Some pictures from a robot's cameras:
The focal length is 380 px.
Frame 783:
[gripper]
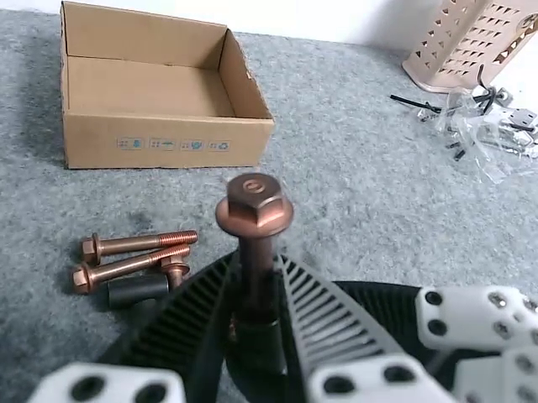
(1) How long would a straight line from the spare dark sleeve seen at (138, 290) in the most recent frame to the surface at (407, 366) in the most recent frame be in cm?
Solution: 17.6
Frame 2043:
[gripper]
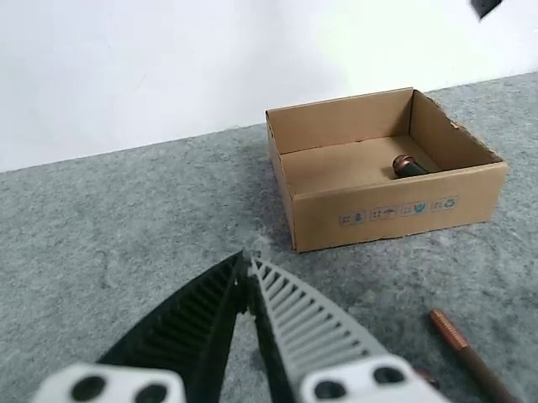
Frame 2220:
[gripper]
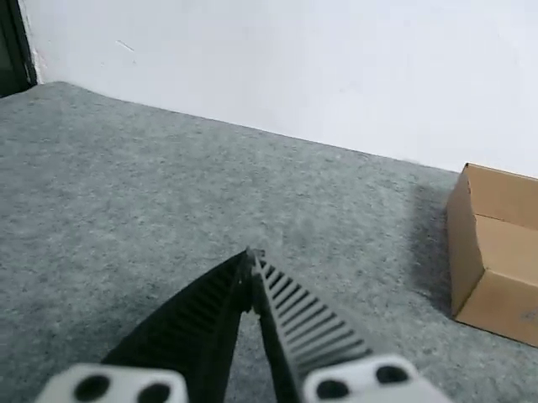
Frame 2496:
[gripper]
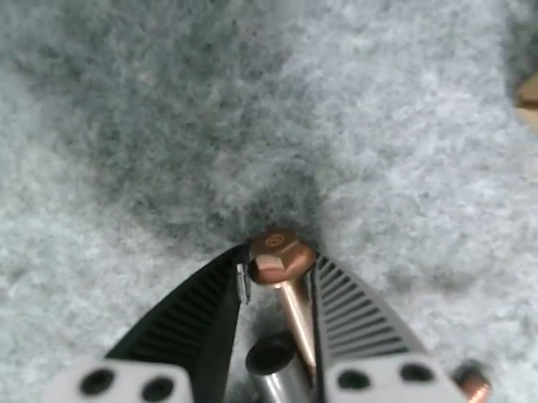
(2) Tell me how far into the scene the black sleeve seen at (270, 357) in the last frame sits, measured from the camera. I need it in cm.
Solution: 11.9
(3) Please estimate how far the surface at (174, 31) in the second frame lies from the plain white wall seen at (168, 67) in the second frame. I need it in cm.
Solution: 3.7
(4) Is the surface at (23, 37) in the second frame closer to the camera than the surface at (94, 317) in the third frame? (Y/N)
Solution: N
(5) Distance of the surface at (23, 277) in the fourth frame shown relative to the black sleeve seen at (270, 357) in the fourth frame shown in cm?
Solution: 7.9
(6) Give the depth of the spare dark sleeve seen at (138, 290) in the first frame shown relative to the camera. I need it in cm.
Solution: 21.9
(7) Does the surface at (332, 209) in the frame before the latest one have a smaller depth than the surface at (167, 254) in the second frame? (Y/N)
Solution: N
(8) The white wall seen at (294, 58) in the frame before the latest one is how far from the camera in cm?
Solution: 41.6
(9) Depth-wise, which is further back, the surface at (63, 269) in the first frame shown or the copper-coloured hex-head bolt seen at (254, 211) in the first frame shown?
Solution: surface at (63, 269) in the first frame shown
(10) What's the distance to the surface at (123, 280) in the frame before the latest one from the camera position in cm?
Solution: 26.3
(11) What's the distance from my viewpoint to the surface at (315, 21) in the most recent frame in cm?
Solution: 9.9
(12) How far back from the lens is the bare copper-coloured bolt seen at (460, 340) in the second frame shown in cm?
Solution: 20.7
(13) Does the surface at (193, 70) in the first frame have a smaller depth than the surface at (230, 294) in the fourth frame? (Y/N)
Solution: N
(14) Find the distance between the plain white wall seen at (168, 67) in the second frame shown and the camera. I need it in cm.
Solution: 40.3
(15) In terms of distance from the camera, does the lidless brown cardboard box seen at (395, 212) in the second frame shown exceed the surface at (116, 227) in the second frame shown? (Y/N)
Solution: N
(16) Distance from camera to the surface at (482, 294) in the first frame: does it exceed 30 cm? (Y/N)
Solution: N
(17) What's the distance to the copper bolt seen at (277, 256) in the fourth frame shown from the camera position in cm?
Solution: 10.4
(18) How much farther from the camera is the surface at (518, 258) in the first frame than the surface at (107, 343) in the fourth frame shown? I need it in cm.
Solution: 21.3
